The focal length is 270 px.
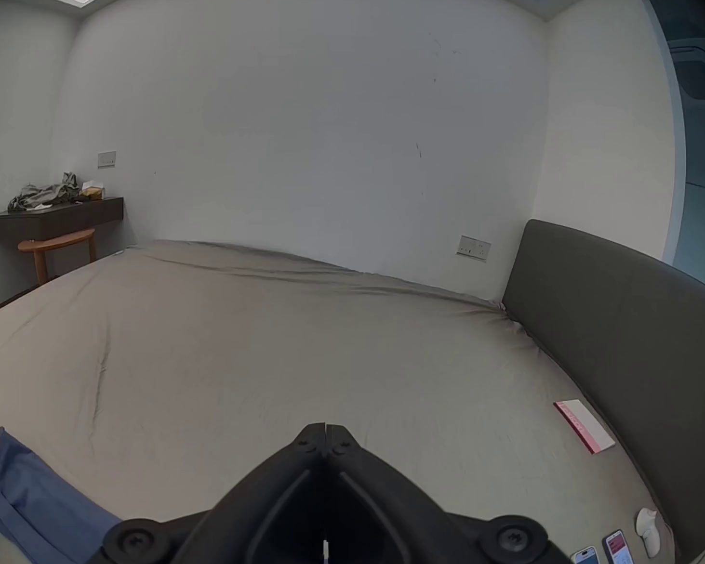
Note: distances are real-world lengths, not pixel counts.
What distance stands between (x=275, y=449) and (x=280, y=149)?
1.254 meters

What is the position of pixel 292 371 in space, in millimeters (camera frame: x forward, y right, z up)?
(549, -125, -189)

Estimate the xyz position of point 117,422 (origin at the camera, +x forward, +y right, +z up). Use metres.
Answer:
(0.292, -0.381, -0.221)

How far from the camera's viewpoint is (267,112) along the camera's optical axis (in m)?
1.140

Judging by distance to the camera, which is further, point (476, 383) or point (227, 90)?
point (227, 90)

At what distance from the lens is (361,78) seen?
109.4cm

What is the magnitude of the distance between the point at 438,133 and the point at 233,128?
0.989m

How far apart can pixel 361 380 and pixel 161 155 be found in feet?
5.023

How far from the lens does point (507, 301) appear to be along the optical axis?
132.1 cm

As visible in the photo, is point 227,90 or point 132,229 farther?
point 132,229

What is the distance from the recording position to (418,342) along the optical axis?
0.795 m

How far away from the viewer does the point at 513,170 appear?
122.2 cm

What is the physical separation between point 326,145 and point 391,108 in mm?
359

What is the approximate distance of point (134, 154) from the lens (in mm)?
1155

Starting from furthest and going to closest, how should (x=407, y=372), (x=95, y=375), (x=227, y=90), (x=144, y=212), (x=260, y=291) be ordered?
(x=144, y=212), (x=227, y=90), (x=260, y=291), (x=407, y=372), (x=95, y=375)

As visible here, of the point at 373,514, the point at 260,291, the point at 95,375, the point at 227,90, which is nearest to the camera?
the point at 373,514

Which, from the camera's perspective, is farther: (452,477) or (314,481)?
(452,477)

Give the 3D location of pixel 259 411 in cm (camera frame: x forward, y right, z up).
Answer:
(42.3, -15.9, -22.5)

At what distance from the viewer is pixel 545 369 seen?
0.799 m

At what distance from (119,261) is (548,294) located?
186.4 centimetres

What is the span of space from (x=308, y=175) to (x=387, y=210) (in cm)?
41.0

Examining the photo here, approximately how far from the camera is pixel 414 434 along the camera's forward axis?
44.8 centimetres

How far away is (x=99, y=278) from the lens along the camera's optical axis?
0.729 metres
